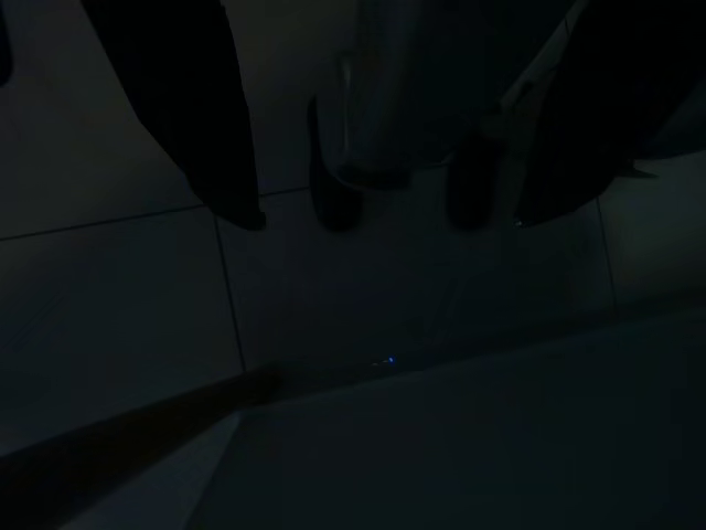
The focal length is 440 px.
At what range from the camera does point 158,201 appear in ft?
1.959

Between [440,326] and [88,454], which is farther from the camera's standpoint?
[440,326]

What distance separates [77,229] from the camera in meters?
0.592

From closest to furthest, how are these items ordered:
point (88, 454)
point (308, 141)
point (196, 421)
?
point (88, 454) → point (196, 421) → point (308, 141)

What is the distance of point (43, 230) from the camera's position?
590 mm

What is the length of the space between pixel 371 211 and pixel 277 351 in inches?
9.38

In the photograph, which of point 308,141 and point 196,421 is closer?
point 196,421

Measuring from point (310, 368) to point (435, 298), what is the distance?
0.204 meters

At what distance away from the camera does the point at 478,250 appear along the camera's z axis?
634mm

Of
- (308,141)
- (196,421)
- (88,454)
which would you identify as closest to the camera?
(88,454)

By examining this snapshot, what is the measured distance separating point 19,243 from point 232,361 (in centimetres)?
32.9

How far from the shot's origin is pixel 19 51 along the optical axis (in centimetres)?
57.6

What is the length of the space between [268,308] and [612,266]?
0.520m

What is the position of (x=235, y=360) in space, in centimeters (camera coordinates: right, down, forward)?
(-16.5, 12.3, 61.2)

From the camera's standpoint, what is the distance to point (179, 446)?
29.1 centimetres

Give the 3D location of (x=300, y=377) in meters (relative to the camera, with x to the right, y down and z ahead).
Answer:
(-0.075, 0.149, 0.624)

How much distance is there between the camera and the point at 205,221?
59.9cm

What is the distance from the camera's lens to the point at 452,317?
24.96 inches

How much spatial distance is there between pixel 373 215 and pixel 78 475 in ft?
1.565

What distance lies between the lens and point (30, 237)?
23.20 inches

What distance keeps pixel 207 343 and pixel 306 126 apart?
1.085 ft

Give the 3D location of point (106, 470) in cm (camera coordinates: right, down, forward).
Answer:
(-12.5, 10.1, 22.0)
